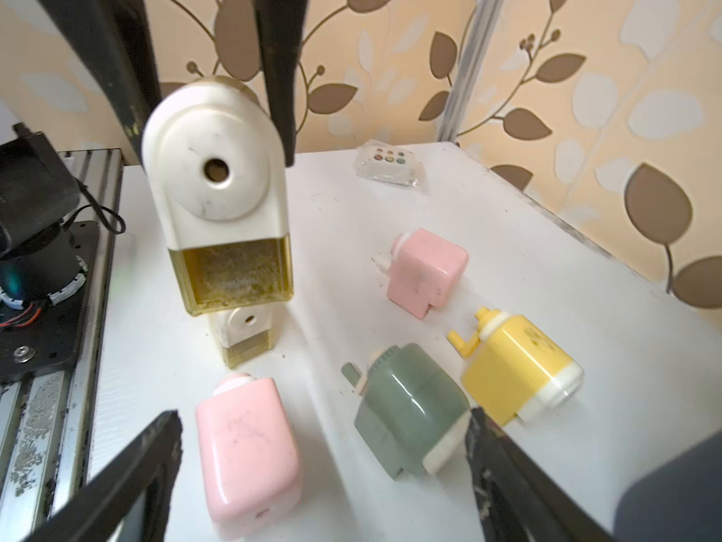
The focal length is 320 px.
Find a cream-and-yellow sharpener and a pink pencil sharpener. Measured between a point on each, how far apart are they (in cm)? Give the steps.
Cream-and-yellow sharpener: at (522, 375), depth ~ 25.6 cm
Pink pencil sharpener: at (248, 448), depth ~ 18.5 cm
Difference across the image ~ 20.4 cm
Depth difference = 25.6 - 18.5 = 7.1 cm
Straight-line distance = sqrt(difference across the image**2 + depth difference**2) = sqrt(20.4**2 + 7.1**2) = 21.6 cm
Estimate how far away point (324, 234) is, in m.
0.464
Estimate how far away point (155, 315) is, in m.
0.335
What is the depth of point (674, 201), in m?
0.447
